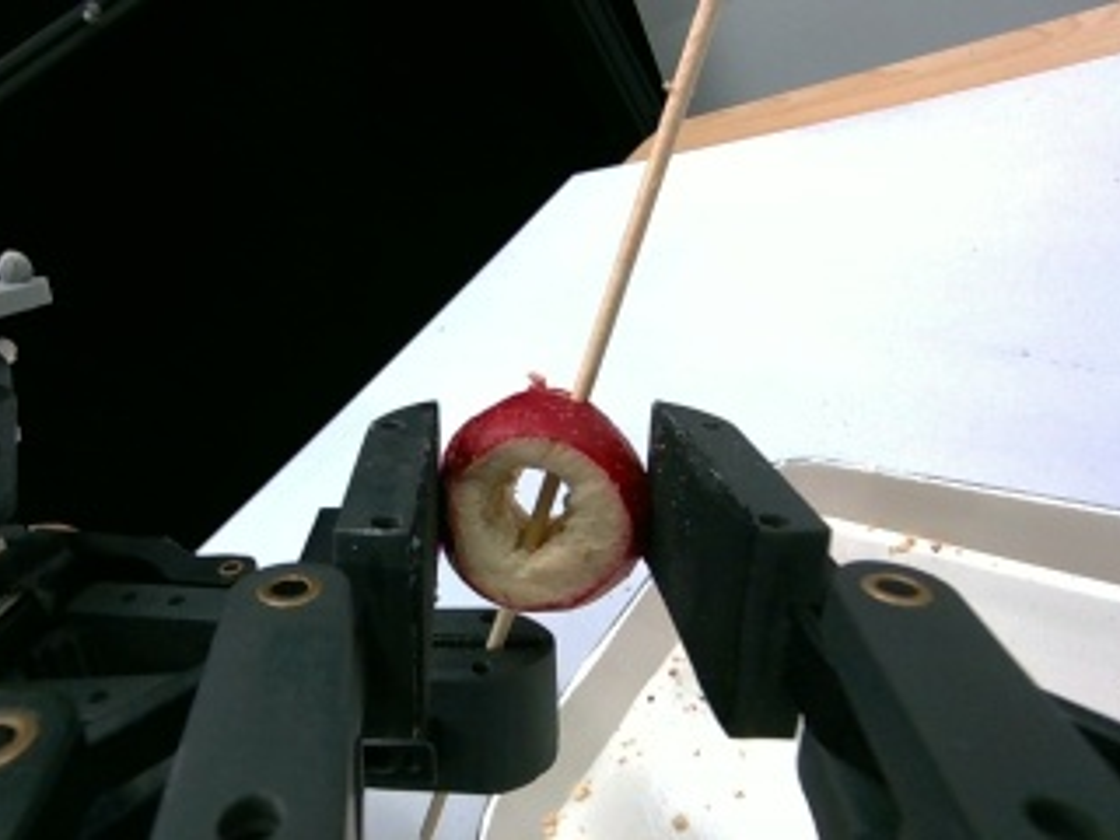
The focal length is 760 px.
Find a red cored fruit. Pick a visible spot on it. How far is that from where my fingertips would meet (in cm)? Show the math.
Where the fingertips would meet: pixel (538, 463), depth ≈ 11.2 cm
Red cored fruit: pixel (544, 432), depth ≈ 8.7 cm
Forward = object depth - fingertip depth = 8.7 - 11.2 = -2.5 cm
Right of the fingertips ≈ -0.1 cm
Down from the fingertips ≈ -0.5 cm
Total distance = sqrt(forward^2 + right^2 + down^2) = sqrt((-2.5)^2 + (-0.1)^2 + (-0.5)^2) = 2.6 cm
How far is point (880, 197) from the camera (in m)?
0.33
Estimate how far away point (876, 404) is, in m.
0.25
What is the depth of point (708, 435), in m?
0.09
